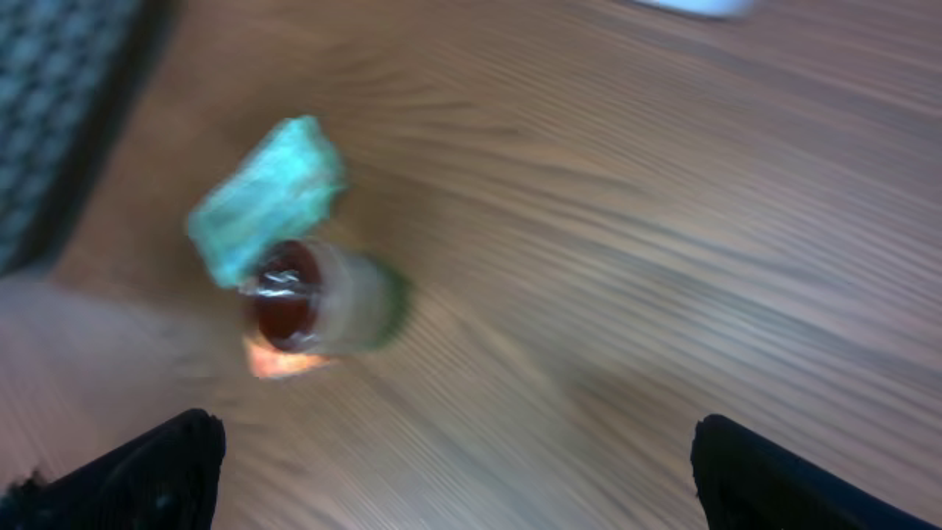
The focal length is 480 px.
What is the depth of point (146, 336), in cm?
42.2
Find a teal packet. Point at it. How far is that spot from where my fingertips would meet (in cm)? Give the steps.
Where the fingertips would meet: at (465, 438), depth ≈ 9.5 cm
Teal packet: at (267, 206), depth ≈ 35.6 cm
Forward = object depth − fingertip depth = 35.6 − 9.5 = 26.1 cm
Right of the fingertips ≈ -14.9 cm
Down from the fingertips ≈ -7.7 cm
Straight-line distance = √(forward² + right² + down²) = √(26.1² + (-14.9)² + (-7.7)²) = 31.0 cm
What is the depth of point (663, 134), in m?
0.279
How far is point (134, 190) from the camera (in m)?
0.455
